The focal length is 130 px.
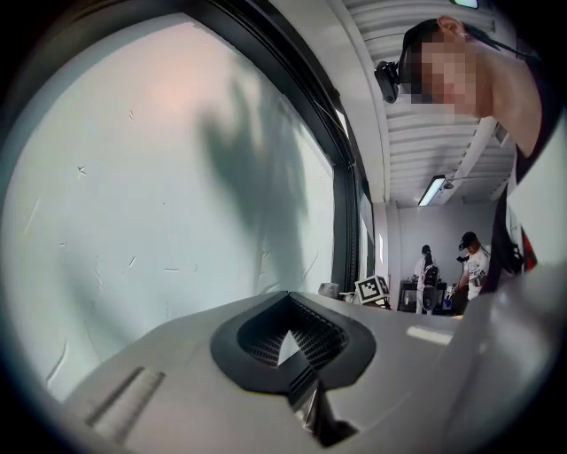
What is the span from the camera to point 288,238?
293 mm

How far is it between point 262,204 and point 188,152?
14.5 centimetres

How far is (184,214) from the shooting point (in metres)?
0.138

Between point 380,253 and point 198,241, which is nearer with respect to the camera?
point 198,241

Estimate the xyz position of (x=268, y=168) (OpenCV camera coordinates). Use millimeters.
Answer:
(-32, -116, 260)

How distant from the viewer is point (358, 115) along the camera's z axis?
3.373ft

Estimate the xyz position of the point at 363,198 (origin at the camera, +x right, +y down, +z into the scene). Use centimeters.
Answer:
(119.3, -40.1, 182.5)

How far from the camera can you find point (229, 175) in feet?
0.624

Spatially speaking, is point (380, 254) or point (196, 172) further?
point (380, 254)

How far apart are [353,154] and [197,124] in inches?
25.14

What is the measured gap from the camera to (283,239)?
0.926 feet

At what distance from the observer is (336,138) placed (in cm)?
44.3

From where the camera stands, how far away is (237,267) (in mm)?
191

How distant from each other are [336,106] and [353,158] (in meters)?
0.643

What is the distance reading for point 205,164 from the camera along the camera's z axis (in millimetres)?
159

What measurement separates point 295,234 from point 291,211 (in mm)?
56

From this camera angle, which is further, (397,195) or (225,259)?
(397,195)

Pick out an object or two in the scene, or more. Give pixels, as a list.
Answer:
- ceiling light (433, 190)
- glass (168, 213)
